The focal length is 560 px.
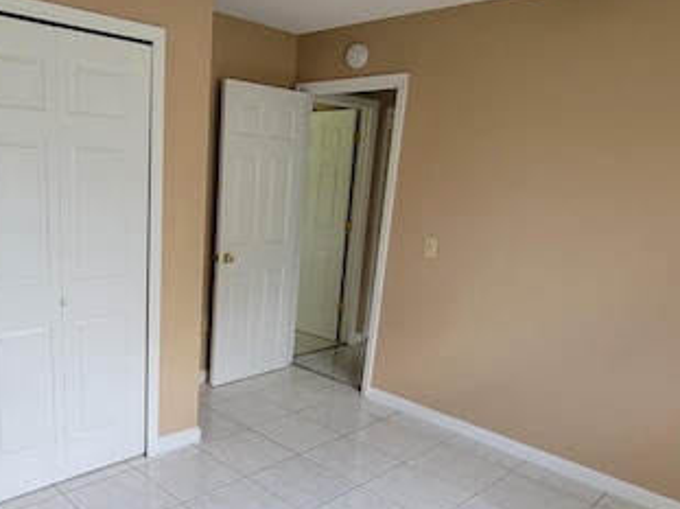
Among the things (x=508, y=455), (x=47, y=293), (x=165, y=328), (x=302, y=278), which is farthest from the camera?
(x=302, y=278)

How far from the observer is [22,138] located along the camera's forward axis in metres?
2.01

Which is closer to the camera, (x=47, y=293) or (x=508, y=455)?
(x=47, y=293)

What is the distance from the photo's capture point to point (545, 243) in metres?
3.22

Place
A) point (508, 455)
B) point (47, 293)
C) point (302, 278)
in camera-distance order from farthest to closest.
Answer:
1. point (302, 278)
2. point (508, 455)
3. point (47, 293)

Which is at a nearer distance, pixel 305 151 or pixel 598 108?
pixel 598 108

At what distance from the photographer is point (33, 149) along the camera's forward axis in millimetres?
2050

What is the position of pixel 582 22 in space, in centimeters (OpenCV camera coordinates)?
(106, -105, 312)

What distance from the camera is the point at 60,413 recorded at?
2258 mm

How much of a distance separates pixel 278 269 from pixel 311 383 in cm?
86

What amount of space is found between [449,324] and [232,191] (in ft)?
5.13

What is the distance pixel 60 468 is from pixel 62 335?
2.11 feet

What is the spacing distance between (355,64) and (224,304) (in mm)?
1757

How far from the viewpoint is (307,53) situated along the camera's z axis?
165 inches

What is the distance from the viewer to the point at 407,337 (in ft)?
12.2

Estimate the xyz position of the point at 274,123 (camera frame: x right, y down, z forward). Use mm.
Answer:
(-481, -848, 3863)

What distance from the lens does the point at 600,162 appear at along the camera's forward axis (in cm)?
307

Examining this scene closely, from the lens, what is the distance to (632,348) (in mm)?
2990

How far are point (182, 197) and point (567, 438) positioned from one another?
2.32 m

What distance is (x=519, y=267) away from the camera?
330cm

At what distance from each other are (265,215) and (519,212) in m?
1.54

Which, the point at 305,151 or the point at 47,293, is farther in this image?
the point at 305,151

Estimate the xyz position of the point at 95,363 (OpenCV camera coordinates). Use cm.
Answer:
(-113, 50, 237)
